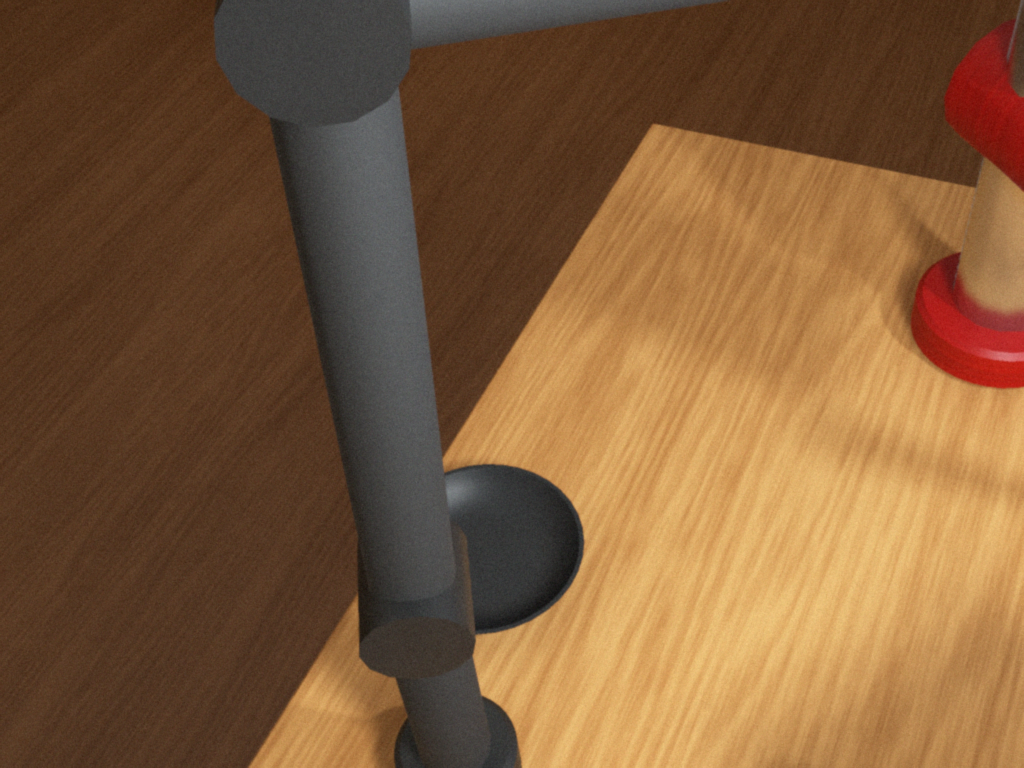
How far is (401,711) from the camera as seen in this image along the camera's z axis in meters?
0.737

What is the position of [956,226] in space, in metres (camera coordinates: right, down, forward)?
(0.347, -0.123, 0.976)

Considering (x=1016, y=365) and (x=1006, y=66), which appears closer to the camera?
(x=1006, y=66)

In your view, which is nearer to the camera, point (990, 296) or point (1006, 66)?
point (1006, 66)

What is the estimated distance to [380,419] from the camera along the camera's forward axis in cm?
45.3

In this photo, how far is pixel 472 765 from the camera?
665mm

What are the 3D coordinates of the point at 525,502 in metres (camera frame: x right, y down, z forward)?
(0.009, 0.078, 0.820)

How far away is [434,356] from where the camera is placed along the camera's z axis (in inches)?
82.64

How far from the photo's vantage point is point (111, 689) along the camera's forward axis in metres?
1.723

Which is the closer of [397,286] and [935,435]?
[397,286]

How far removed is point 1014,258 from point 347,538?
124.0 cm

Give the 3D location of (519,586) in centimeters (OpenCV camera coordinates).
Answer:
(0.5, 12.7, 78.4)

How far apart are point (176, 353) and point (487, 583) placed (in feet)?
4.905

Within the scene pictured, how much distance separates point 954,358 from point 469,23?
1.966 ft

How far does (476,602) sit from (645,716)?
0.419 ft

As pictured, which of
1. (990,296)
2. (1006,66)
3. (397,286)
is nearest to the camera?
(397,286)

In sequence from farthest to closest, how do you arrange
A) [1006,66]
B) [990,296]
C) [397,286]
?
[990,296] → [1006,66] → [397,286]

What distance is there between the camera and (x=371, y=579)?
0.541 m

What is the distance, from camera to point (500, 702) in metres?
0.735

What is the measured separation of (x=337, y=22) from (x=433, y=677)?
352 millimetres

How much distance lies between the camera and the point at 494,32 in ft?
1.199

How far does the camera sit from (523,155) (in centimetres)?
244.8

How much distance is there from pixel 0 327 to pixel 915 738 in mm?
1950
